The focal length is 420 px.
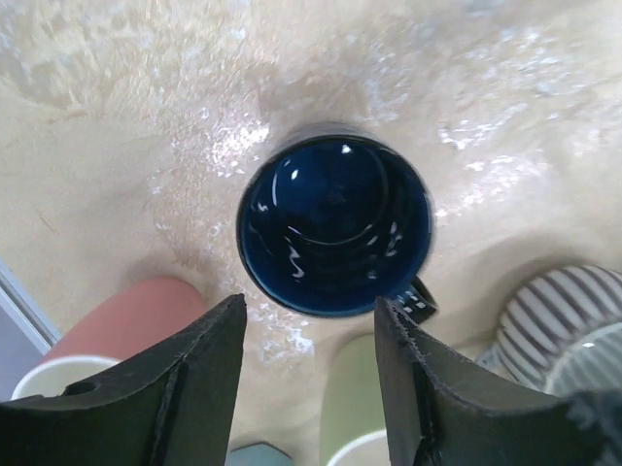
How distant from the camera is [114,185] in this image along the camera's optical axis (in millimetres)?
268

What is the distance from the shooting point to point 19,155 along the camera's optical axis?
0.261 meters

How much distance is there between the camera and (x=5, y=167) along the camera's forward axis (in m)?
0.264

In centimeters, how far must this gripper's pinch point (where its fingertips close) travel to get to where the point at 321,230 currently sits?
11.9

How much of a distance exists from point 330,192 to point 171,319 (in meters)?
0.119

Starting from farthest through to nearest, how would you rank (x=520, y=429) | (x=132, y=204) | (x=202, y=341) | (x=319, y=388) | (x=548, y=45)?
1. (x=319, y=388)
2. (x=132, y=204)
3. (x=548, y=45)
4. (x=202, y=341)
5. (x=520, y=429)

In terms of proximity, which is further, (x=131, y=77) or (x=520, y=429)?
(x=131, y=77)

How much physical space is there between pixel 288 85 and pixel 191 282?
146 millimetres

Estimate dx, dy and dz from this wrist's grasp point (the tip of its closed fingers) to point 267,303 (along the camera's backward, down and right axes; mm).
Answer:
(-149, 24, -30)

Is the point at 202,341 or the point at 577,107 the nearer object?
the point at 202,341

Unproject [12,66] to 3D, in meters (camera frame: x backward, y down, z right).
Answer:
(-0.244, -0.094, -0.169)

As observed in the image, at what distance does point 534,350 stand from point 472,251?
74 millimetres

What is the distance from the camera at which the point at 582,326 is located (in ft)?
0.728

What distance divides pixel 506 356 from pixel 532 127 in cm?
14.8

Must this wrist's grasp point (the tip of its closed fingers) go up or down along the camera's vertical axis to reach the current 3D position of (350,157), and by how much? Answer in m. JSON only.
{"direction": "up", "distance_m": 0.071}

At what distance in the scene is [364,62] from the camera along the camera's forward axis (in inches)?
9.47

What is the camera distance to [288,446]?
0.344 meters

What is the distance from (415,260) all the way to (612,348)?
0.194 m

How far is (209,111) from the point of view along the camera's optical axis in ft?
0.824

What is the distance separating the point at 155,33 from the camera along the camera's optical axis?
23.7 cm

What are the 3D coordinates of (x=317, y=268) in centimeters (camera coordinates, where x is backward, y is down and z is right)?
(-23.7, 2.0, 0.4)

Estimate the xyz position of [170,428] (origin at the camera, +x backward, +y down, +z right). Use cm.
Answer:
(-7.8, 3.6, -2.6)

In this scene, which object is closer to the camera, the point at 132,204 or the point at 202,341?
the point at 202,341

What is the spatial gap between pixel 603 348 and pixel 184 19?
34.7 cm

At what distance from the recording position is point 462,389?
0.225ft

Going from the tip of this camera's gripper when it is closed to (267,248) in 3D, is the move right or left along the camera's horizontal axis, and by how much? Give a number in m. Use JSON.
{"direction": "left", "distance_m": 0.022}

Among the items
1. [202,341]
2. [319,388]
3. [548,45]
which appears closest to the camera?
[202,341]
